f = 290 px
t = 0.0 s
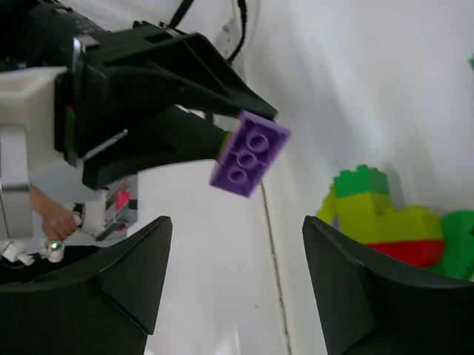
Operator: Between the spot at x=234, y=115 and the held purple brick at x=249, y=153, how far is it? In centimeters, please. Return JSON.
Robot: {"estimate_cm": 2.7}
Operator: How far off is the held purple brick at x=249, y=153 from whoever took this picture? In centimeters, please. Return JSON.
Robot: {"estimate_cm": 18.6}
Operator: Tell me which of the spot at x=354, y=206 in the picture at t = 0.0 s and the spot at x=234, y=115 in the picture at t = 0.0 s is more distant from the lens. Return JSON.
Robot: {"estimate": "spot at x=354, y=206 in the picture at t = 0.0 s"}
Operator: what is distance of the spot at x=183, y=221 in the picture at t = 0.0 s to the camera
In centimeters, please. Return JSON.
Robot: {"estimate_cm": 58.6}
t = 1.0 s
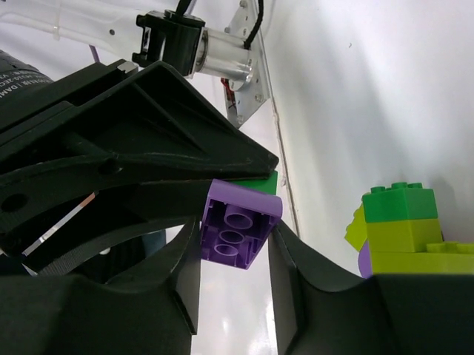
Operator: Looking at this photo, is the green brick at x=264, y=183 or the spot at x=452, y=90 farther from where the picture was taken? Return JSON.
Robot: {"estimate": "spot at x=452, y=90"}
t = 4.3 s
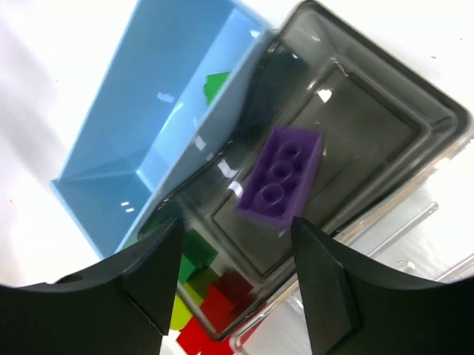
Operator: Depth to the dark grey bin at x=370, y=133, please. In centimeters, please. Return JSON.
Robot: {"estimate_cm": 16.8}
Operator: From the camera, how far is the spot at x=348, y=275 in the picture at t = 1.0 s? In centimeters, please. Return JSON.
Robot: {"estimate_cm": 7.5}
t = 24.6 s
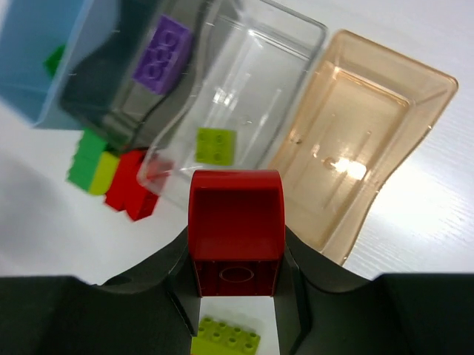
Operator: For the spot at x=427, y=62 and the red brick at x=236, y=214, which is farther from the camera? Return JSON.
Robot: {"estimate": "spot at x=427, y=62"}
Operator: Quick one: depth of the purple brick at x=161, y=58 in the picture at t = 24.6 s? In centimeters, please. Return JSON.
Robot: {"estimate_cm": 26.1}
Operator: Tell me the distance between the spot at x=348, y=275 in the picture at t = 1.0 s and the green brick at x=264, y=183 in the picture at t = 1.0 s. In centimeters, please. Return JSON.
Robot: {"estimate_cm": 7.5}
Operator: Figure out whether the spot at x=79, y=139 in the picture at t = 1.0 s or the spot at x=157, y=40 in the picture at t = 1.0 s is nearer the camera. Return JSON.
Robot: {"estimate": "spot at x=79, y=139 in the picture at t = 1.0 s"}
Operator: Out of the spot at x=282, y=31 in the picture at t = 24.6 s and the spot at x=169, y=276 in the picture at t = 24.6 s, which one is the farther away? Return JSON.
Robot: {"estimate": "spot at x=282, y=31 in the picture at t = 24.6 s"}
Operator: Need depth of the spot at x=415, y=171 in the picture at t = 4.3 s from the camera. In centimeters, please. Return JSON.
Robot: {"estimate_cm": 10.9}
